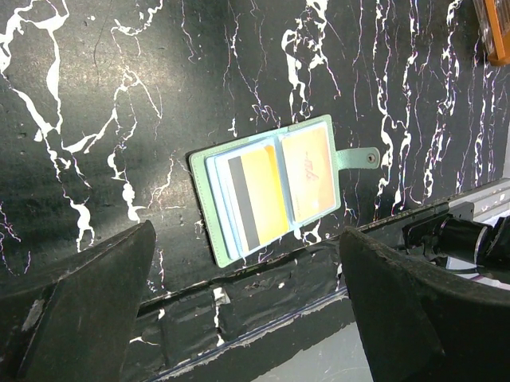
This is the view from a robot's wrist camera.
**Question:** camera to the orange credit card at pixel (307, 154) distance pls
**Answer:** roughly 30.5 cm

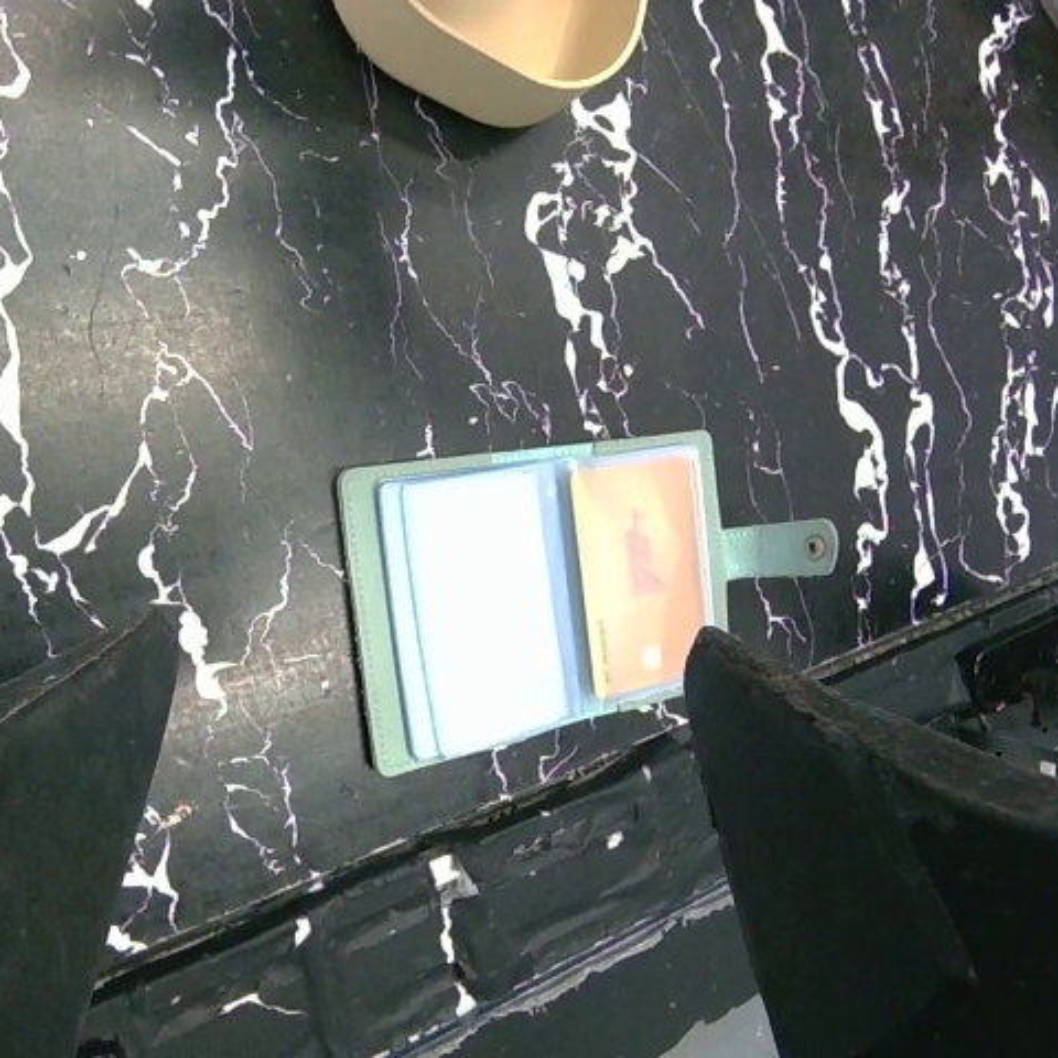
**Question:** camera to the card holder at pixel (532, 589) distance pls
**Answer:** roughly 30.9 cm

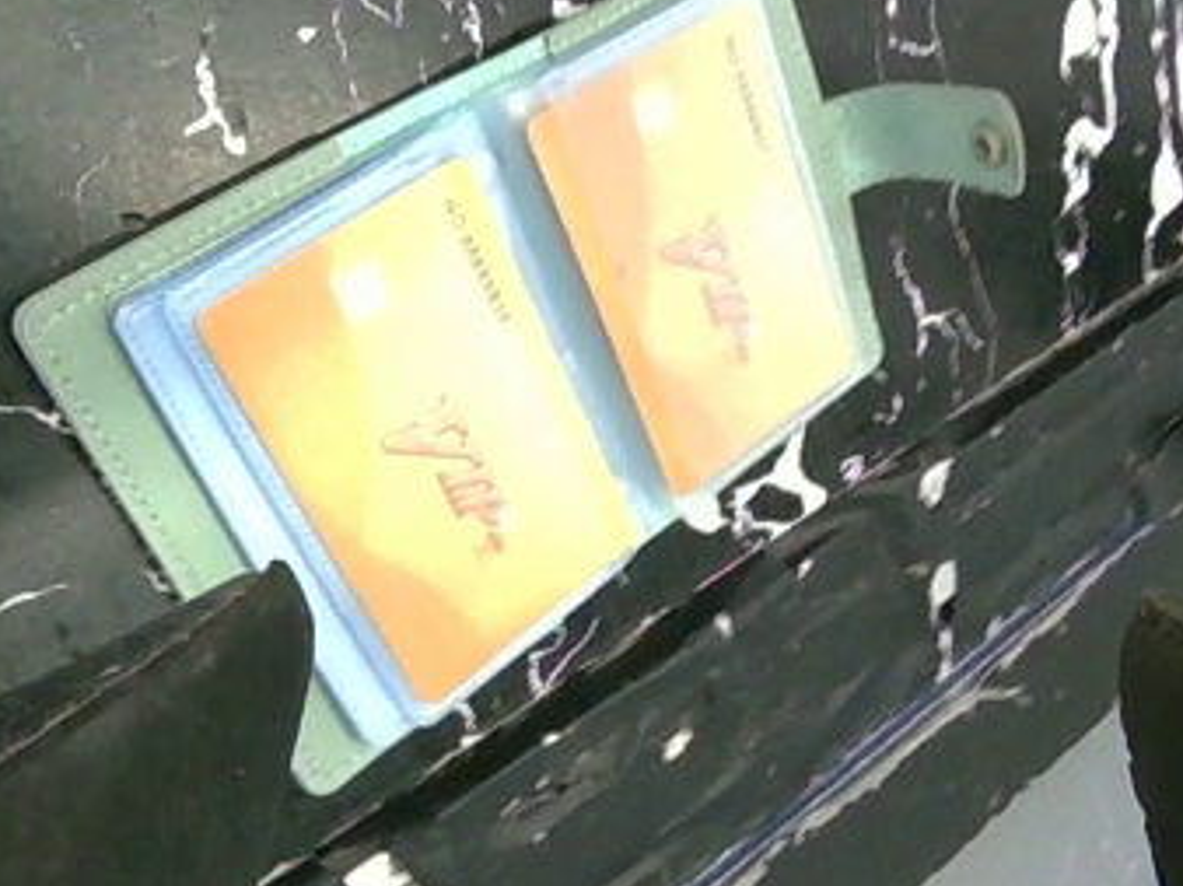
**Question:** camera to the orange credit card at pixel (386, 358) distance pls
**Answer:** roughly 23.3 cm

